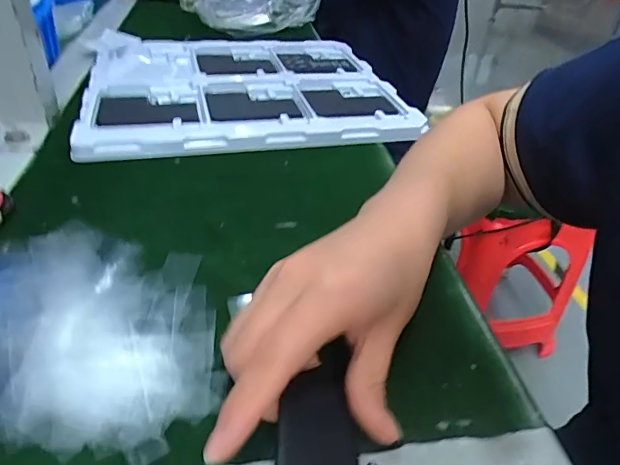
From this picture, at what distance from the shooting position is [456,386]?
228mm

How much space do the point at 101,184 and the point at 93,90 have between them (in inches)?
5.84

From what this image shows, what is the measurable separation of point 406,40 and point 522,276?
75.9 cm

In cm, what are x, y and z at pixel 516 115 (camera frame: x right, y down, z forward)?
(14.6, -8.2, 32.2)

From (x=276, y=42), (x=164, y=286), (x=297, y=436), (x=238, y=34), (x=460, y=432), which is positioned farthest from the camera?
(x=238, y=34)

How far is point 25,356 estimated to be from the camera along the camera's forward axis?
0.705 ft

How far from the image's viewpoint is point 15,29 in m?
0.342

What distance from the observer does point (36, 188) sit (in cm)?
32.5

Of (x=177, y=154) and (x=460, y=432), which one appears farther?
(x=177, y=154)

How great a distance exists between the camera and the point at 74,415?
0.198 meters

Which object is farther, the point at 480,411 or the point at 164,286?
the point at 164,286

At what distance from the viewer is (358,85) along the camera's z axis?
52.3 centimetres

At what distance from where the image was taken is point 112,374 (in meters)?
0.214

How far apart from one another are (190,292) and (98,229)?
8.9 centimetres

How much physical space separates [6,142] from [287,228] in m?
0.244

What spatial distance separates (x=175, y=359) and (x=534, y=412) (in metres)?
0.175

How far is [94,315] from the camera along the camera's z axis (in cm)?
24.2

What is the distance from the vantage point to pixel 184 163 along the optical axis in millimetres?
380

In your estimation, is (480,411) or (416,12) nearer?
(480,411)

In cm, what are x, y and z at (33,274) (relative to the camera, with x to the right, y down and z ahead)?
(-15.8, 2.4, 26.0)

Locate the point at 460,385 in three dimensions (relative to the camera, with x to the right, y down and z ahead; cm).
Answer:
(7.5, 7.7, 22.8)

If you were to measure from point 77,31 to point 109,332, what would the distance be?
0.539 metres

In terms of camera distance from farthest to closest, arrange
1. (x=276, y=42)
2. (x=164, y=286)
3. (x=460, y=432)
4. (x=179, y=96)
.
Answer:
(x=276, y=42) → (x=179, y=96) → (x=164, y=286) → (x=460, y=432)
